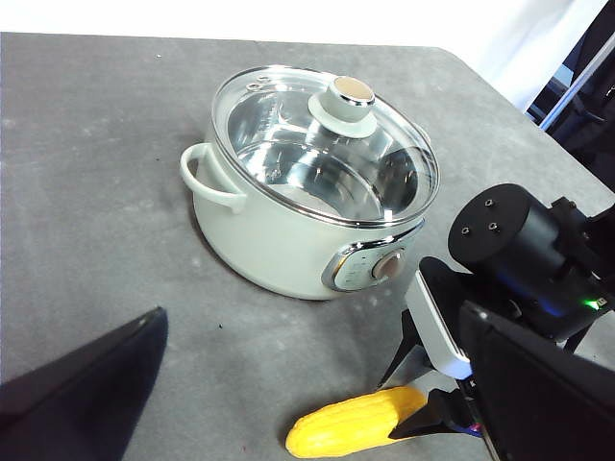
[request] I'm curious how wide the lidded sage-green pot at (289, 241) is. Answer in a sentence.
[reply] The estimated width of the lidded sage-green pot at (289, 241) is 0.213 m.
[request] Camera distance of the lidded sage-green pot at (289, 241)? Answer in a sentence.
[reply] The estimated depth of the lidded sage-green pot at (289, 241) from the camera is 0.381 m.
